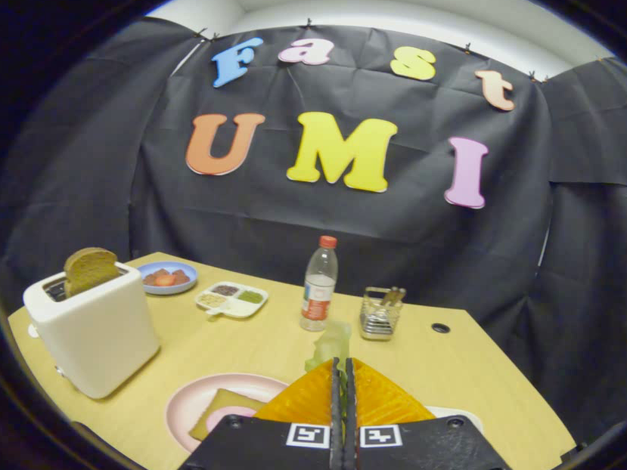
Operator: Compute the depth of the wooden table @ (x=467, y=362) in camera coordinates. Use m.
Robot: It's roughly 0.378 m from the lens.
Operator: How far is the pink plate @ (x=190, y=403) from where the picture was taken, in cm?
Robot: About 21.4 cm.
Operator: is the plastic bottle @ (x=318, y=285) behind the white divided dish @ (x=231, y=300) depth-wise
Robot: no
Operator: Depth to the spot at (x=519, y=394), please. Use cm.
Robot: That's 22.7 cm.
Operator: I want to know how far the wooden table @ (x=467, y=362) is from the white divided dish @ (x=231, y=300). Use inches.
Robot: Estimated: 23.1 in.
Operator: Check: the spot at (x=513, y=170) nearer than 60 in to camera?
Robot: yes
